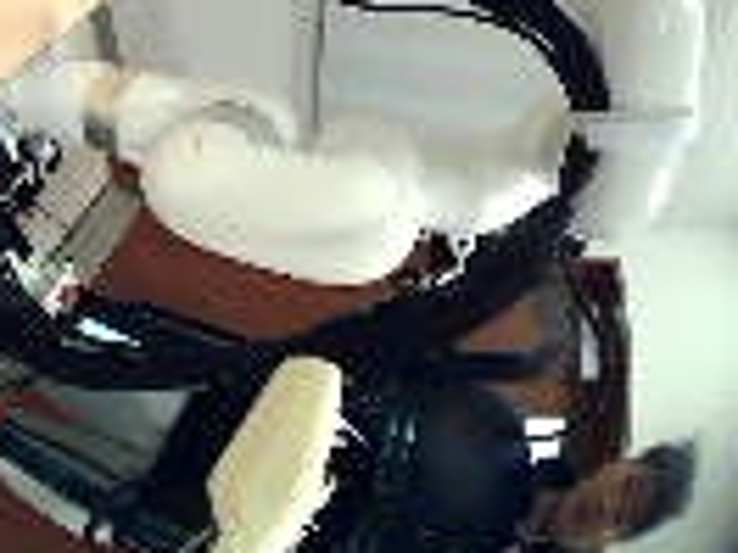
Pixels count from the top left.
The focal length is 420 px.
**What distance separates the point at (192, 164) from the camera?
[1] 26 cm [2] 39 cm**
1

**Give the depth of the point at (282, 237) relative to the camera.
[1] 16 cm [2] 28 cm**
2

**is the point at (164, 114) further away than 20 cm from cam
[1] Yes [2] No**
1

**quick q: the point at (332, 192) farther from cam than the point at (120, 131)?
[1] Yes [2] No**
2

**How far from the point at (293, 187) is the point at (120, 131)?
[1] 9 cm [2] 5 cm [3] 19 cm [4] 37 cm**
3

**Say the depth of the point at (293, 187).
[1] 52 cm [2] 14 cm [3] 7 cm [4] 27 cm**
4

